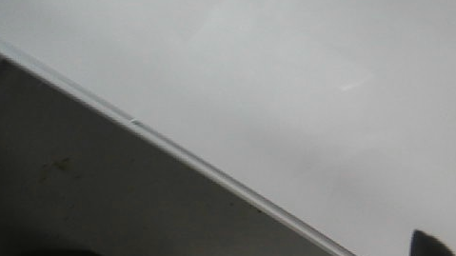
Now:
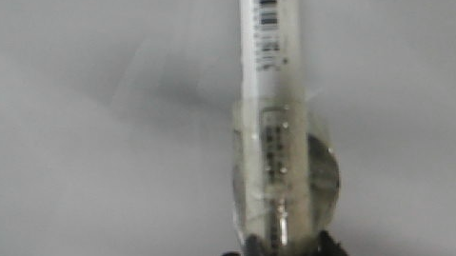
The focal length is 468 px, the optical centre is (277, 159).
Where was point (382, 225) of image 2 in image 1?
[452, 154]
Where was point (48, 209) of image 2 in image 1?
[225, 100]
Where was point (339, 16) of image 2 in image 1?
out of view
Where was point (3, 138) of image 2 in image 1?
[225, 46]
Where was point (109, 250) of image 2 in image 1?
[253, 139]
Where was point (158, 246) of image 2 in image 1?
[291, 142]
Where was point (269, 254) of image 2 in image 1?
moved
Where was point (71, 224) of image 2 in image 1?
[236, 114]
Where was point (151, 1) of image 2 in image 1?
out of view
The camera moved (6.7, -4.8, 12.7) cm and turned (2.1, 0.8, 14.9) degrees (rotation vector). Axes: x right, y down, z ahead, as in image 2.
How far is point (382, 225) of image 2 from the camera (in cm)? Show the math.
Same point in image 1: (452, 154)
Lens distortion: small
Corrected for the turn = (452, 154) rotated by (-2.1, -0.8, -14.9) degrees = (440, 127)
Disparity in y = 127 − 225 = -98 px
Pixels from centre = 127 − 159 = -32 px
Depth = (focal length × move down − pixels from centre × move ahead) / disparity = (468 × (-4.8) − (-32) × 12.7) / (-98) = (-2246.4 − (-406.4)) / (-98) = -1840 / (-98) = 18.8 cm
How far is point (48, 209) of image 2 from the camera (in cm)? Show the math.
Same point in image 1: (225, 100)
Lens distortion: small
Corrected for the turn = (225, 100) rotated by (-2.1, -0.8, -14.9) degrees = (207, 133)
Disparity in x = 207 − 48 = 159 px
Pixels from centre = 207 − 277 = -70 px
Depth = (focal length × move right − pixels from centre × move ahead) / disparity = (468 × 6.7 − (-70) × 12.7) / 159 = (3135.6 − (-889)) / 159 = 4024.6 / 159 = 25.3 cm
